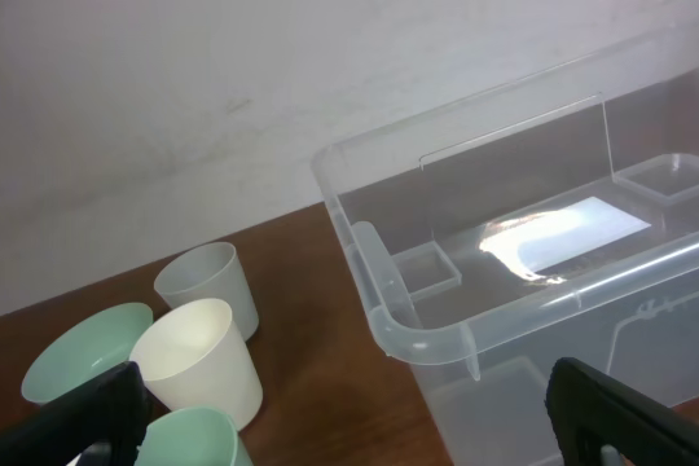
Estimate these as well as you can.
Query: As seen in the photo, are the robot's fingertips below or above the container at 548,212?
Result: The robot's fingertips appear below the container at 548,212 in the photo.
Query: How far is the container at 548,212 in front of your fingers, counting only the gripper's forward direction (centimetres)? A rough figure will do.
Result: Close to 32 centimetres.
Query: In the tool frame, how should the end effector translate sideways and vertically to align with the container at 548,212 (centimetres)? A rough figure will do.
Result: Go 20 centimetres right and 10 centimetres down.
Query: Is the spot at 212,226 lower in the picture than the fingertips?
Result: No.
